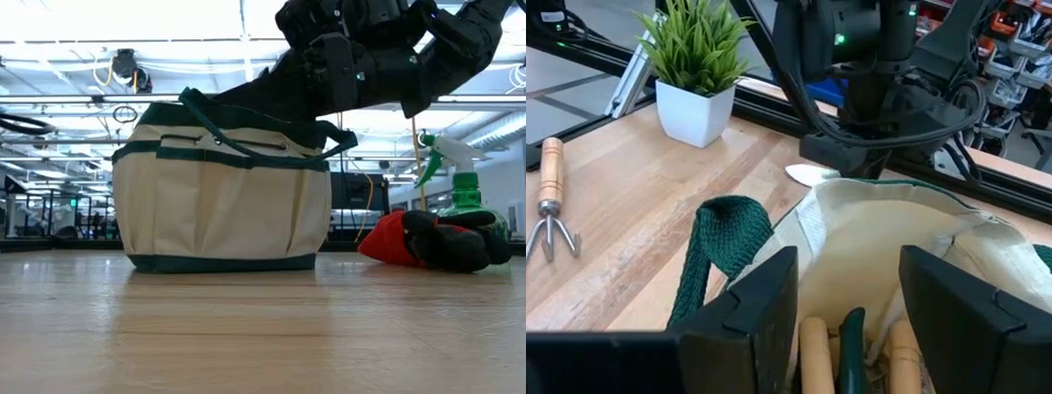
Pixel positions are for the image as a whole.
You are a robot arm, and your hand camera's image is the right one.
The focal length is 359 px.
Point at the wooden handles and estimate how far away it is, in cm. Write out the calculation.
Position in the image: (812, 352)
Endpoints: (801, 356), (831, 355)
Size in pixels = √((831 - 801)² + (356 - 355)²) = 30 px
Real size ≈ 1.7 cm
Depth = focal length · real size / size in pixels = 359 · 1.7 / 30 = 20.3 cm
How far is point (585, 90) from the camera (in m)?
2.19
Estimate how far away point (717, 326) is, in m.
0.06
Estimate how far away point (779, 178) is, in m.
0.41
